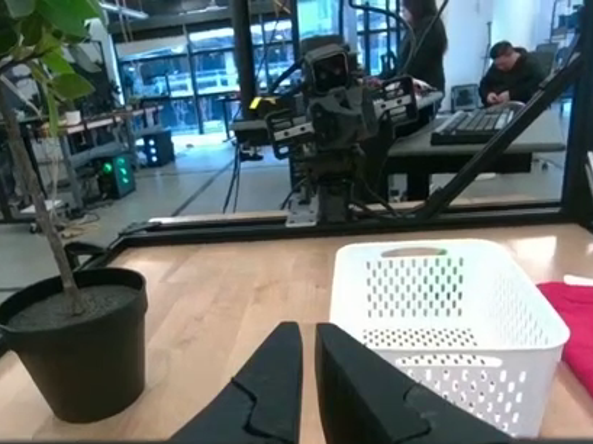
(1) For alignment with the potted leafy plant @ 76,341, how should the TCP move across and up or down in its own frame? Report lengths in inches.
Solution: 6.0 left, then 4.5 down
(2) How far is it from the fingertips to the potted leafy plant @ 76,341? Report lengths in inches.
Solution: 11.1
